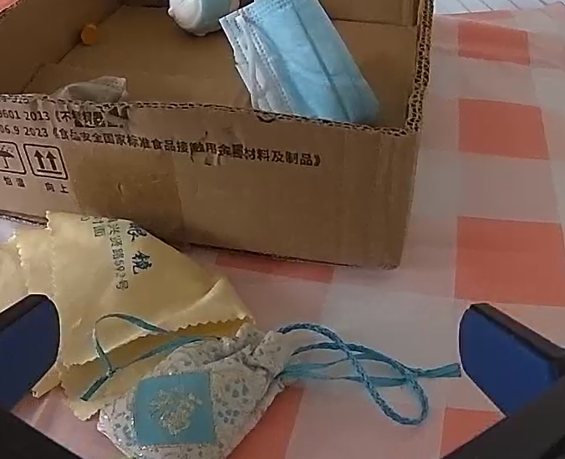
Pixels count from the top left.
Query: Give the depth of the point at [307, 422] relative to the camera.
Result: 0.228 meters
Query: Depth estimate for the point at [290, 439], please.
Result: 0.222 meters
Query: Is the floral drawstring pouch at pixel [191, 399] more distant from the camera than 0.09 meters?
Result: yes
